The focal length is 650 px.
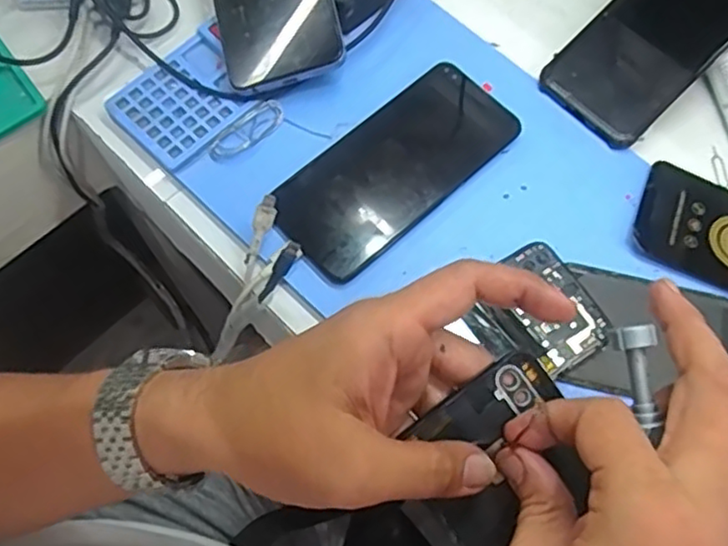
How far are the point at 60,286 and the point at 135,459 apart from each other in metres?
0.48

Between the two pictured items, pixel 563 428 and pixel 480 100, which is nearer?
pixel 563 428

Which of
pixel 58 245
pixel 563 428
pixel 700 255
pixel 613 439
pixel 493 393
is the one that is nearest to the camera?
pixel 613 439

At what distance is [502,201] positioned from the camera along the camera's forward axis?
409mm

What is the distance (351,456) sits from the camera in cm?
23.6

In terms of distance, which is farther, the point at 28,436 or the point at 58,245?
the point at 58,245

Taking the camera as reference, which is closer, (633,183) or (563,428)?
(563,428)

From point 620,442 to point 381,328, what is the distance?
9.5cm

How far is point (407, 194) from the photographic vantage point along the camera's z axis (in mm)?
397

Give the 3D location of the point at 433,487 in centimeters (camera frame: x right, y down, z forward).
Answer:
(2.7, 8.3, 25.4)

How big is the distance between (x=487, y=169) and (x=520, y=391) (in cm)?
17.6

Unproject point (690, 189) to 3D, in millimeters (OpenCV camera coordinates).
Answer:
(206, -53, 410)

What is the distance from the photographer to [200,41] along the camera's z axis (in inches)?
17.31

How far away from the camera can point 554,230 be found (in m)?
0.40

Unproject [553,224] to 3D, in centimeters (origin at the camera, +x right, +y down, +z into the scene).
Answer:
(11.8, -3.0, 40.4)

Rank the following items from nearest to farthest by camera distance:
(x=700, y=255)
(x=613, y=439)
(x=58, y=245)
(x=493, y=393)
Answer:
(x=613, y=439), (x=493, y=393), (x=700, y=255), (x=58, y=245)

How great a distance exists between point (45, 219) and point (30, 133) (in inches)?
3.72

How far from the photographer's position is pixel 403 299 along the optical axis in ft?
0.86

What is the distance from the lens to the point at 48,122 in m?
0.44

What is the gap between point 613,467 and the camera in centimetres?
21.8

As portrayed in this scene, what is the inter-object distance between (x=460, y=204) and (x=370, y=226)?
0.06 m

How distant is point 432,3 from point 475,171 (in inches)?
5.81

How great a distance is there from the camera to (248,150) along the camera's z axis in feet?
1.36
